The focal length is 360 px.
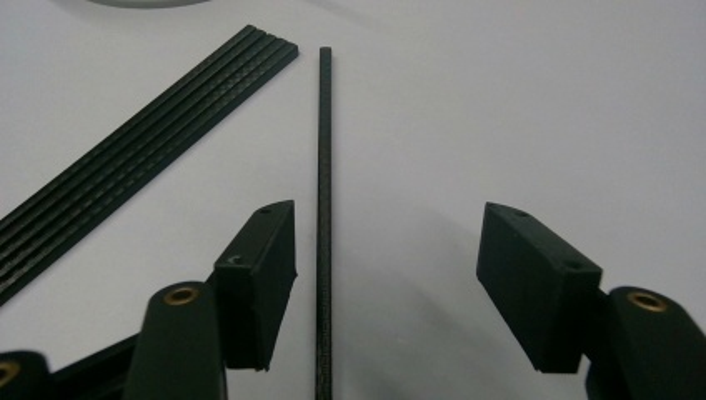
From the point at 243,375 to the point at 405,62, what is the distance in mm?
160

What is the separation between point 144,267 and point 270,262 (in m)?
0.080

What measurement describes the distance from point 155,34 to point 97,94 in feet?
0.162

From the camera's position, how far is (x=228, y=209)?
5.57 inches

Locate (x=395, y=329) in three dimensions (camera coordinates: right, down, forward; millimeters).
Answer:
(14, 43, 120)

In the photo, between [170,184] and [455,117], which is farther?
[455,117]

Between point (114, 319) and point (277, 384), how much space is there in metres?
0.059

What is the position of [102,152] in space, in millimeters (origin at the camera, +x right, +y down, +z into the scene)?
(-104, -20, 150)

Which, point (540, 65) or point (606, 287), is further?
point (540, 65)

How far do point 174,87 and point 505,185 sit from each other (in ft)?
0.512

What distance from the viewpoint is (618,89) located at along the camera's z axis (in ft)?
0.595

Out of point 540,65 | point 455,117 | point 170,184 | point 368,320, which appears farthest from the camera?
point 540,65

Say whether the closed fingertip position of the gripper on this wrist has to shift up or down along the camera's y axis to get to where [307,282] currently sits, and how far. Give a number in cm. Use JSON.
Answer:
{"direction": "down", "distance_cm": 2.3}

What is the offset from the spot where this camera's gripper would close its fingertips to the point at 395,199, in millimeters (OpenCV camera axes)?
(8, -7, 33)

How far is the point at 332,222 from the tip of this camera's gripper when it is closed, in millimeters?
32

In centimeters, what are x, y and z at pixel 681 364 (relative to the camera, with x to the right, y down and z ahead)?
(4.6, 2.3, 5.1)

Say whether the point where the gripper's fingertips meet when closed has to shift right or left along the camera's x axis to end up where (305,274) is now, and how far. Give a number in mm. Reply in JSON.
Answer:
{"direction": "left", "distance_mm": 25}

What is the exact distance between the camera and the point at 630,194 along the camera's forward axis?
149mm

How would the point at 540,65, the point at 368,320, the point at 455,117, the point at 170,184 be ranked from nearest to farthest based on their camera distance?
the point at 368,320, the point at 170,184, the point at 455,117, the point at 540,65

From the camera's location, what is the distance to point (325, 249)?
0.131 metres

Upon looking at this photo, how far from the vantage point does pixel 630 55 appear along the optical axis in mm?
195

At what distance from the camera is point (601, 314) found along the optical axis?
0.215 ft

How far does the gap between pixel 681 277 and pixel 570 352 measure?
9.8 cm

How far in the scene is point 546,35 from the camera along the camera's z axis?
0.667 ft

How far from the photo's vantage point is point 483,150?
0.522ft

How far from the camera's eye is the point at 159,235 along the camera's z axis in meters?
0.135

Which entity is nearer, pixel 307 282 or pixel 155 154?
pixel 307 282
